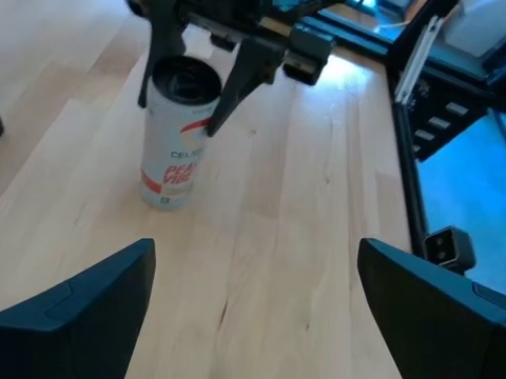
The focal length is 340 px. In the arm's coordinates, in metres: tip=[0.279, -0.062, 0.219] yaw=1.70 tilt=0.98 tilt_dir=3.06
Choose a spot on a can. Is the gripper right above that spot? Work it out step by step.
Can: pixel (177, 142)
Where the gripper would land: (154, 360)
Error right in the image: about -0.013 m (as if seen from straight overhead; perspective puts the point's pixel right of the landing spot)
Error up in the image: about 0.145 m
Image right, in the arm's axes = (cos(yaw), sin(yaw)) = (cos(1.70), sin(1.70)) = (-0.129, 0.992)
Image up, in the arm's axes = (-sin(yaw), cos(yaw)) = (-0.992, -0.129)
Move = error right * image right + error up * image up = -0.013 * (-0.129, 0.992) + 0.145 * (-0.992, -0.129) = (-0.142, -0.032) m
New position = tip + move = (0.279, -0.062) + (-0.142, -0.032) = (0.137, -0.094) m
Distance to move = sqrt((-0.142)^2 + (-0.032)^2) = 0.146 m
Lined up (within 0.02 m)? 0.146 >= 0.02, so no
